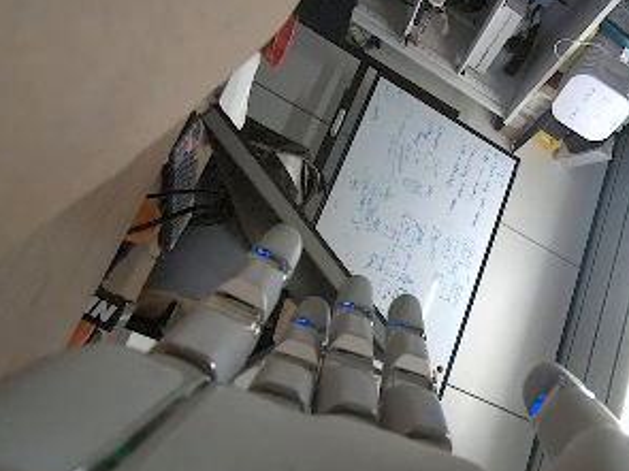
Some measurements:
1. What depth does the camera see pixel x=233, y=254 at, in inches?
68.1 in
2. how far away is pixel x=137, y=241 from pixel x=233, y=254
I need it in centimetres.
80.8 cm
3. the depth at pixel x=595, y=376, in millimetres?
1961 mm
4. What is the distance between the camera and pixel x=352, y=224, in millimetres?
2149 mm
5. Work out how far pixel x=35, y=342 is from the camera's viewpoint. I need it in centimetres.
41.0 cm
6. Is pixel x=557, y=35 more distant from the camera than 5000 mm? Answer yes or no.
No
